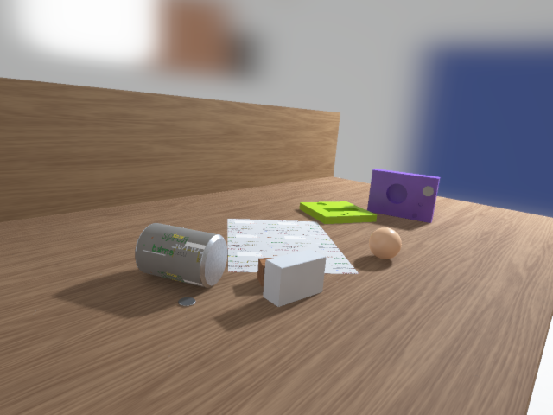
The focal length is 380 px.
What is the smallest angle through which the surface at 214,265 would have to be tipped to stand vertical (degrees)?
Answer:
0
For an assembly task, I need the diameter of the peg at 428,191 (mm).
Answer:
26
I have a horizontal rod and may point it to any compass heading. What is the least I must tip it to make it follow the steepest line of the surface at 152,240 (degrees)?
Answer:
50
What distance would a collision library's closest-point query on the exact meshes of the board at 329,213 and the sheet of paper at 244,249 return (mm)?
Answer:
11
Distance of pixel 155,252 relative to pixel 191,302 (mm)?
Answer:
86
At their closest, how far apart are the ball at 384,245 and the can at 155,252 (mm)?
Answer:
270
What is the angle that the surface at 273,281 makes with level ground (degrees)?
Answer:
90
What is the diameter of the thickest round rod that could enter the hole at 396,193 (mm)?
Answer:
54
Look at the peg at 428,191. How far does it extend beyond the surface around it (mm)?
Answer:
8
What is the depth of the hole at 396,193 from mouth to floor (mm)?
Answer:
28
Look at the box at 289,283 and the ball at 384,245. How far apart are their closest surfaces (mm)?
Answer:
171
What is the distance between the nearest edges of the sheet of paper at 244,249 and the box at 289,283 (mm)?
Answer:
38
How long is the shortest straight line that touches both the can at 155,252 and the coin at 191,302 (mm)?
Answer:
21
